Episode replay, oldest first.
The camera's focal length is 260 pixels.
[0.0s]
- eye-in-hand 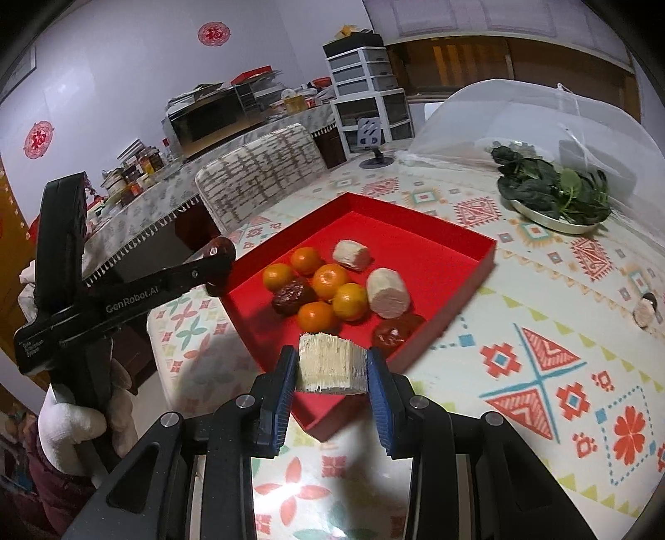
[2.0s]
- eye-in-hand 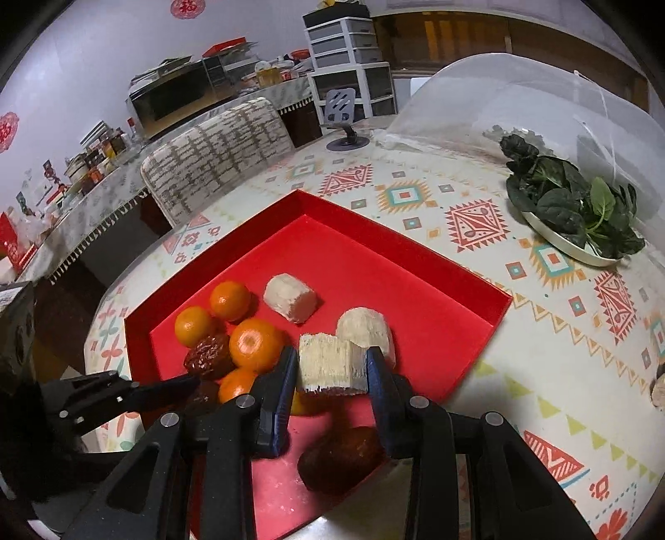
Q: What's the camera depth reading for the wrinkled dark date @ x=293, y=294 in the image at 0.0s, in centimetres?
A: 24.7 cm
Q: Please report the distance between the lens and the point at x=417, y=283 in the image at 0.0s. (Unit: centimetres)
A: 24.2 cm
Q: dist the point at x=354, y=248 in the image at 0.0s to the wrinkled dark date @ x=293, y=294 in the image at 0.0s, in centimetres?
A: 8.0 cm
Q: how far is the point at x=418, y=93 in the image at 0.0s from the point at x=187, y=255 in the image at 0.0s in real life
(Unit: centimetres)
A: 188.6 cm
